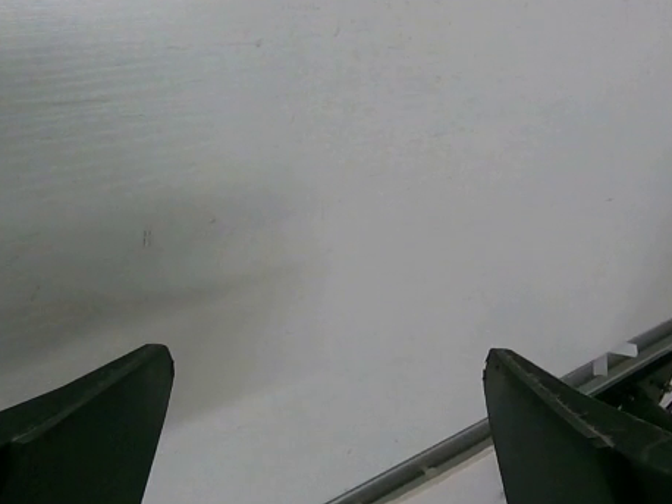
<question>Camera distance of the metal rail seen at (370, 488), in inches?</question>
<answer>14.3</answer>
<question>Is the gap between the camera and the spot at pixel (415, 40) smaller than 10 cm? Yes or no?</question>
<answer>no</answer>
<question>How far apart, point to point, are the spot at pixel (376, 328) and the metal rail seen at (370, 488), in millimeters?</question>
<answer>132</answer>
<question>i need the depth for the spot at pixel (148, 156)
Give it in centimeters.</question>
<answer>19.4</answer>
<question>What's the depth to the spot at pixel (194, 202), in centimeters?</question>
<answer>21.0</answer>
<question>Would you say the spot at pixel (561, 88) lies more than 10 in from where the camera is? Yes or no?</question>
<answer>yes</answer>
